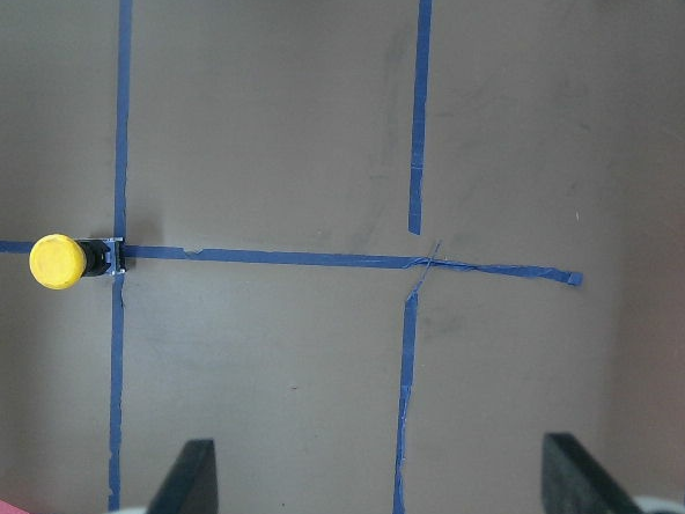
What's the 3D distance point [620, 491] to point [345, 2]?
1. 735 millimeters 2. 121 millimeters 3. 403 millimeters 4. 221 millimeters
3.
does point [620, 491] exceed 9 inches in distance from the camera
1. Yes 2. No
2.
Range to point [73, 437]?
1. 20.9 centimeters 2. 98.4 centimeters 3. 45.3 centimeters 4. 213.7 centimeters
3.
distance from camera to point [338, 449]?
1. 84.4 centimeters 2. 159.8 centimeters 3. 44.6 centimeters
3.
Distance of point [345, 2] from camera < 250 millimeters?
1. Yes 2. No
2.
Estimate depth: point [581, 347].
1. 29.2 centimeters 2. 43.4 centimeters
2.
